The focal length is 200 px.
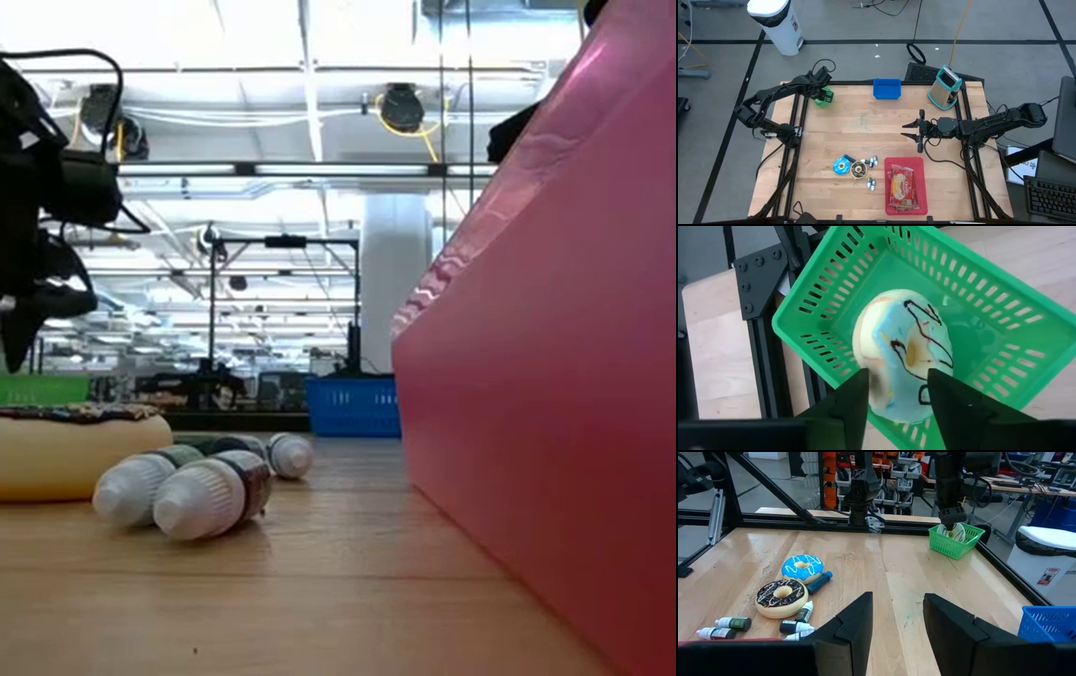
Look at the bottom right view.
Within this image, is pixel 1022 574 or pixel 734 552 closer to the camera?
pixel 734 552

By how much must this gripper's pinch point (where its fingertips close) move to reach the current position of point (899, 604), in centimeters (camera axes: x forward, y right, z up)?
(27.2, 2.9, -5.7)

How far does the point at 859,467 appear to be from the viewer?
1.819ft

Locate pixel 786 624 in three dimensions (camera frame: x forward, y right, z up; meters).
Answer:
(0.299, -0.137, -0.088)

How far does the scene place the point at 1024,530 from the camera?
146.7cm

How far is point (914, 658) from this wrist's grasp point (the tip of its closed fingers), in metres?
0.220

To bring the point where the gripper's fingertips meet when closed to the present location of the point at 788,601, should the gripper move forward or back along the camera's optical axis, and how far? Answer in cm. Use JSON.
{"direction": "forward", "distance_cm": 21.4}

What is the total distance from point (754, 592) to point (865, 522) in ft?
1.213

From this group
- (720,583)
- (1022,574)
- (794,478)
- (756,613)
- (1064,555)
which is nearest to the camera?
(756,613)

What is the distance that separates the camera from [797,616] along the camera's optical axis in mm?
315

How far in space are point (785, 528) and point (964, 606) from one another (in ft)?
1.741

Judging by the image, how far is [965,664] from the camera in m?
0.064

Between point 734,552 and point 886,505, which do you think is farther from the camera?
point 886,505

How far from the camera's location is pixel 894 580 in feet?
1.448

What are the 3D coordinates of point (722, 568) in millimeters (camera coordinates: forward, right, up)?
(422, -330, -6)

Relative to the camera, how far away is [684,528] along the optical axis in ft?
1.872

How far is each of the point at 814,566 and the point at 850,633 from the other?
1.209ft

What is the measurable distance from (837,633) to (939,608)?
0.143ft

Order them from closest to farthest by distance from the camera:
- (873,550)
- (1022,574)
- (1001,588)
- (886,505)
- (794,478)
(1001,588) < (873,550) < (1022,574) < (886,505) < (794,478)

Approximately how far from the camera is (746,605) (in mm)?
344

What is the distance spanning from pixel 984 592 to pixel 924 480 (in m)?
1.875

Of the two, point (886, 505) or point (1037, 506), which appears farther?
point (1037, 506)

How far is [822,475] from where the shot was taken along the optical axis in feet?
7.964

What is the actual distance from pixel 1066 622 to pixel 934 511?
2.348 m

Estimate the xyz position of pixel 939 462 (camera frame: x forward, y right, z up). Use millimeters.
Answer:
(439, 135, 224)

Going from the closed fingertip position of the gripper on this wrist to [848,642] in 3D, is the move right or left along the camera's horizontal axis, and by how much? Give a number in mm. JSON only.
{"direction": "left", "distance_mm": 19}

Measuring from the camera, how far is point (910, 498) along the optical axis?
7.051 ft
